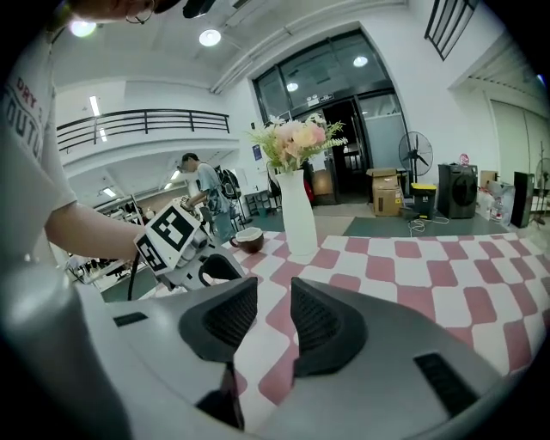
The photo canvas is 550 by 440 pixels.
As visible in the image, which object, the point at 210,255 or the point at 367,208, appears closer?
the point at 210,255

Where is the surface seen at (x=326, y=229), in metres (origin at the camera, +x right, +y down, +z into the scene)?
(0.841, 0.231, 2.115)

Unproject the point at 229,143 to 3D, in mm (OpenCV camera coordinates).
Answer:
(-1506, -2369, 3758)

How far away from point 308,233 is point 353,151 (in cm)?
331.6

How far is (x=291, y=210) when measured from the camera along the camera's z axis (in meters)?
0.344

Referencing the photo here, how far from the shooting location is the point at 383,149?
214.7 cm

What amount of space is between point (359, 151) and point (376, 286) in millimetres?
3320

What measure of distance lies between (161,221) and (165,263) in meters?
0.057

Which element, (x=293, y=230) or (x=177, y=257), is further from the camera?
(x=293, y=230)

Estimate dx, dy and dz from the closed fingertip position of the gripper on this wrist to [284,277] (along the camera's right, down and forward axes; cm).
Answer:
(2.8, 9.6, 19.3)

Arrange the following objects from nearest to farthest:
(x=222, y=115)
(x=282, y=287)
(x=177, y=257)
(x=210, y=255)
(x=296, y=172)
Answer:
(x=177, y=257), (x=210, y=255), (x=282, y=287), (x=296, y=172), (x=222, y=115)

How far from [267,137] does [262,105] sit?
14.790 ft

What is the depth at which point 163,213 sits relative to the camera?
0.495 feet

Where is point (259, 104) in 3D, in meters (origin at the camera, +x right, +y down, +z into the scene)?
(-0.539, -3.477, 3.291)

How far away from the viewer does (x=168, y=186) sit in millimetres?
4316

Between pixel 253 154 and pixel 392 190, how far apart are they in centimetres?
370.3

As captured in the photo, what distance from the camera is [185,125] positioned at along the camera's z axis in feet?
8.839

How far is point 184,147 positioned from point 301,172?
370.7cm

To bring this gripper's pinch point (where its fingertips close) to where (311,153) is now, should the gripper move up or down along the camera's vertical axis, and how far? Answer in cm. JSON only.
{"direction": "up", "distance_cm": 18.8}

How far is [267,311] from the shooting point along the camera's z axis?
21.6cm

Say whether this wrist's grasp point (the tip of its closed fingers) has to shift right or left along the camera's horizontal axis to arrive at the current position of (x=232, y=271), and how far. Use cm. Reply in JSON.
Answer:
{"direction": "left", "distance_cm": 7.7}

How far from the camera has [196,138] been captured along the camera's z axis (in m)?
2.845

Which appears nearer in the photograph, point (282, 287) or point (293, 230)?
point (282, 287)

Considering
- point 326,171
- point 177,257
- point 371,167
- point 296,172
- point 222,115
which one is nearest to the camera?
point 177,257

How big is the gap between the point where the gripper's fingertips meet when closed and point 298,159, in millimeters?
232

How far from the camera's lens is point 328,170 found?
303.5 cm

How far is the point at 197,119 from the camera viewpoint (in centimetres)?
297.9
